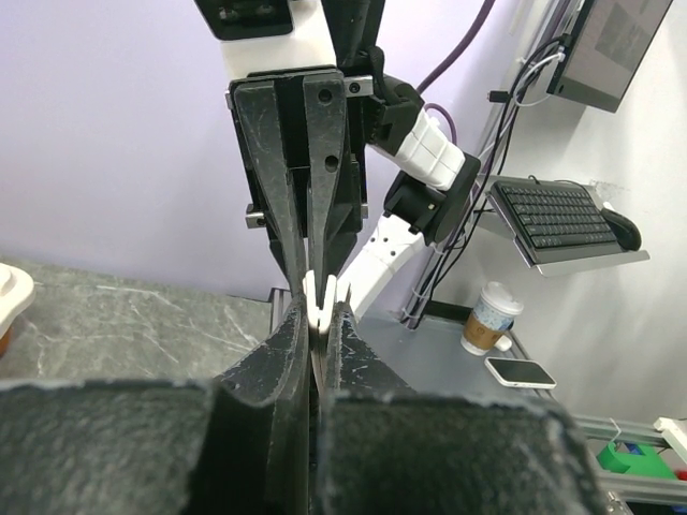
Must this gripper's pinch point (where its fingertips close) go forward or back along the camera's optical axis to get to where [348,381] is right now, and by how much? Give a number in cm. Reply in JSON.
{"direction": "back", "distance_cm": 7.0}

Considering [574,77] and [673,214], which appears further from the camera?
[673,214]

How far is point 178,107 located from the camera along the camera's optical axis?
670mm

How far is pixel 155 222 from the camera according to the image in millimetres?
768

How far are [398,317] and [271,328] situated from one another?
29.6cm

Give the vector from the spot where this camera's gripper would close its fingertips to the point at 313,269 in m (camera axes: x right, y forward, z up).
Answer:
(-0.008, 0.053, 0.013)

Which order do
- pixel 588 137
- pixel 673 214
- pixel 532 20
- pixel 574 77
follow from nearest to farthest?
pixel 574 77
pixel 532 20
pixel 588 137
pixel 673 214

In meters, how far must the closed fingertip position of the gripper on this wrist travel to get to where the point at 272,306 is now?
0.705

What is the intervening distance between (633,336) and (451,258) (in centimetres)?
65.4

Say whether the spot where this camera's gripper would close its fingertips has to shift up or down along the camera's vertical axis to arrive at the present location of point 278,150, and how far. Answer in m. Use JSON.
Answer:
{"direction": "up", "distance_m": 0.074}

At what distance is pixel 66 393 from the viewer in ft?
0.111

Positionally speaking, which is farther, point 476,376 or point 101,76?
point 476,376

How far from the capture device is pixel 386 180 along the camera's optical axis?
2.634ft

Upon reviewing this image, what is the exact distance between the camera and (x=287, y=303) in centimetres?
85.3

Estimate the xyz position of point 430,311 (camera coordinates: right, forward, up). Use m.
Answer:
(0.205, 0.969, -0.119)

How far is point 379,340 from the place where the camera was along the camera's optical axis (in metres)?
0.837

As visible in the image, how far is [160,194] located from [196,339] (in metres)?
0.265

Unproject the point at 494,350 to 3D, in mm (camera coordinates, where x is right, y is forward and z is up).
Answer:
(333, 918, -197)

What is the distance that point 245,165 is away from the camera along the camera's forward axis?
0.222 meters

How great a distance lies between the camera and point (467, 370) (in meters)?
0.838

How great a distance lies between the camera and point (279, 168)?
215mm

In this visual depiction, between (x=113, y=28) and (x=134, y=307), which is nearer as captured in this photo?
(x=113, y=28)

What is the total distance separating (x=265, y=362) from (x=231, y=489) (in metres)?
0.047

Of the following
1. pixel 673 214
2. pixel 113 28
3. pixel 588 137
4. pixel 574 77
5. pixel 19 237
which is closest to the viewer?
pixel 574 77

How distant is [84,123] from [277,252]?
625 mm

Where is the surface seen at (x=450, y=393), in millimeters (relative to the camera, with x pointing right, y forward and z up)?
(197, 765, -243)

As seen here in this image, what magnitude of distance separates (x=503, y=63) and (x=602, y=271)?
0.596 metres
